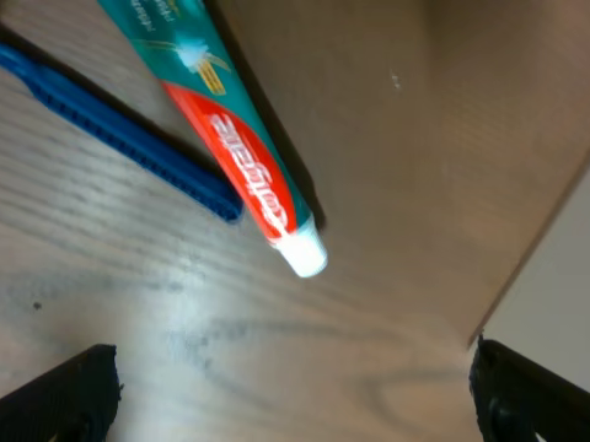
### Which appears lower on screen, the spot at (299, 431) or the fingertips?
The spot at (299, 431) is lower in the picture.

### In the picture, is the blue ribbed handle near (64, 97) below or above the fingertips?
In the picture, the blue ribbed handle near (64, 97) is above the fingertips.

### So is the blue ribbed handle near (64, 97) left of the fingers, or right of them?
Left, judging by the image.

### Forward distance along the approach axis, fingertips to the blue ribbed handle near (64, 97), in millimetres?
72 mm from the fingertips.

